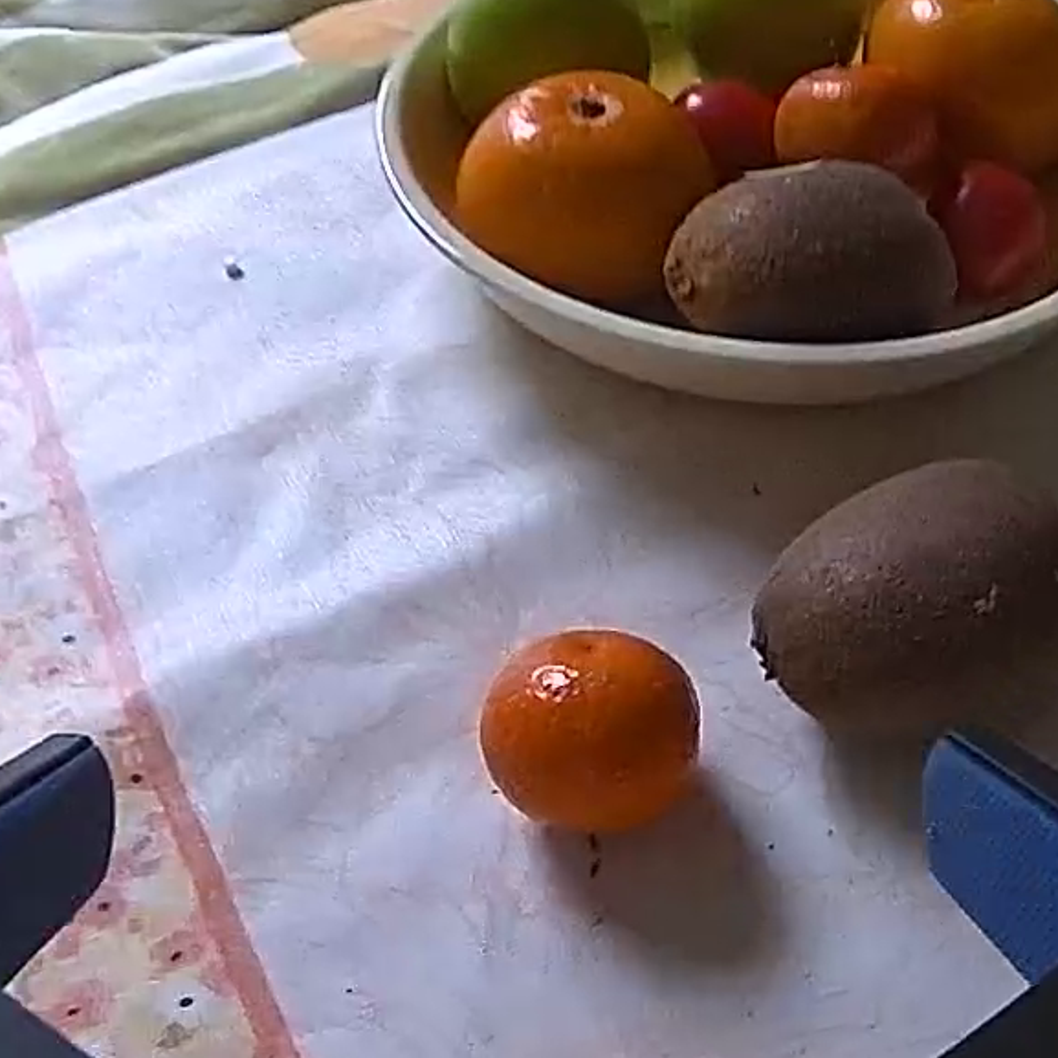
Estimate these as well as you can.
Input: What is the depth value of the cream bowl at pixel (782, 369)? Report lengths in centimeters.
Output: 26.7 centimeters from the camera.
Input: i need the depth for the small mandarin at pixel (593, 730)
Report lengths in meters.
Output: Somewhere near 0.221 meters.
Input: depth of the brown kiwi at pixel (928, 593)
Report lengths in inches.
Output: Approximately 8.9 inches.
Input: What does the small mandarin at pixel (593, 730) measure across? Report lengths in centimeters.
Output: It's about 3.8 centimeters across.
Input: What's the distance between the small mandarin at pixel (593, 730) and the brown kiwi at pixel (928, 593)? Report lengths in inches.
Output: Roughly 2.4 inches.
